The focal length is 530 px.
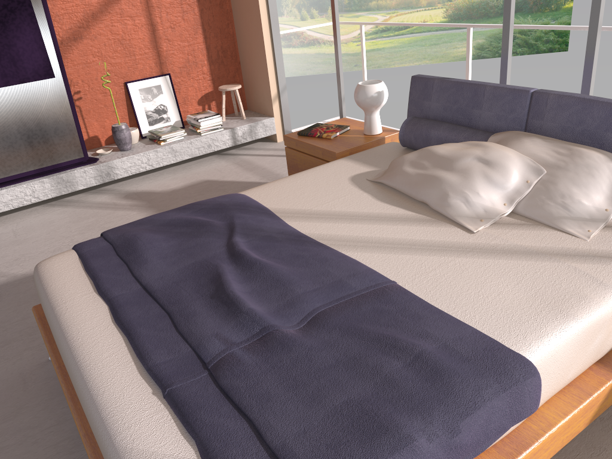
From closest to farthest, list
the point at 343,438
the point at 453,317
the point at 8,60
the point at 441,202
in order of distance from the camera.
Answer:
the point at 343,438
the point at 453,317
the point at 441,202
the point at 8,60

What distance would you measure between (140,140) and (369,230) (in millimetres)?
3594

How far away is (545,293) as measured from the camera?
176cm

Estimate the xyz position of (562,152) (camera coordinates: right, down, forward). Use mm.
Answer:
(1123, -336, 2319)

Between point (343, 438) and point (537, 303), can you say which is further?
point (537, 303)

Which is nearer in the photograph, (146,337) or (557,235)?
(146,337)

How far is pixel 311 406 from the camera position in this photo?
1.38 m

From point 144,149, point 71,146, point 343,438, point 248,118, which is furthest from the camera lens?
point 248,118

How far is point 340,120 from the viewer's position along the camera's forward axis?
399 centimetres

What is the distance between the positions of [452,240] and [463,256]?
14 cm

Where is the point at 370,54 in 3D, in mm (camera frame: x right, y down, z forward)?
(2580, -7021, 21286)

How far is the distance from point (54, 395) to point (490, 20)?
2159 centimetres

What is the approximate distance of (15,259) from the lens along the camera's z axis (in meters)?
3.73

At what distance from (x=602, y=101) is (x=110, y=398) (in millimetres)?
2312

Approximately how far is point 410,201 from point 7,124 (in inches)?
136

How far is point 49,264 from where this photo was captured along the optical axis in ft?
7.70

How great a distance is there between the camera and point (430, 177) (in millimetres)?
2474

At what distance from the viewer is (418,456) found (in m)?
1.25

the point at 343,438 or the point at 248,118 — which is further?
the point at 248,118

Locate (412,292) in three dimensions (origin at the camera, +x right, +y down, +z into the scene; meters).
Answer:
(0.37, 0.22, 1.85)

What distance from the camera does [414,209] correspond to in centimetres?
245

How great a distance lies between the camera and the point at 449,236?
7.16 ft

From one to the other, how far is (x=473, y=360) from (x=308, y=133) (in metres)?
2.48
